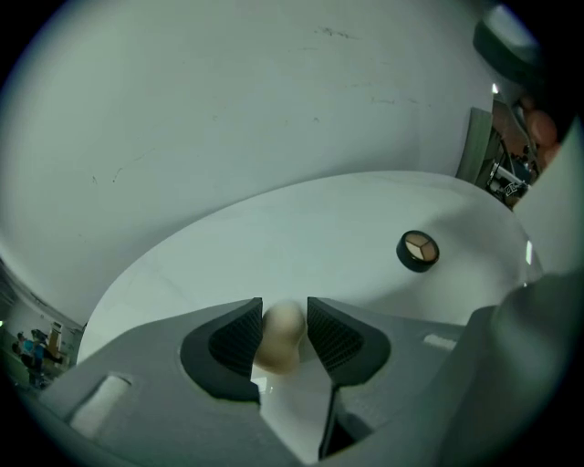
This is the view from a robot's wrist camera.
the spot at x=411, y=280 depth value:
11.7cm
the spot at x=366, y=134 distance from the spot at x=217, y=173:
35.4cm
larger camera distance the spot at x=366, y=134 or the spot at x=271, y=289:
the spot at x=366, y=134
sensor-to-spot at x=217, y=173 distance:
24.3cm
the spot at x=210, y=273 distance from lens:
17.3cm
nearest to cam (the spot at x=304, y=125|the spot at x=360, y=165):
the spot at x=304, y=125
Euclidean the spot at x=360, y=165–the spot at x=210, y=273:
40.7cm
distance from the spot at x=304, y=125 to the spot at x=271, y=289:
29.3cm
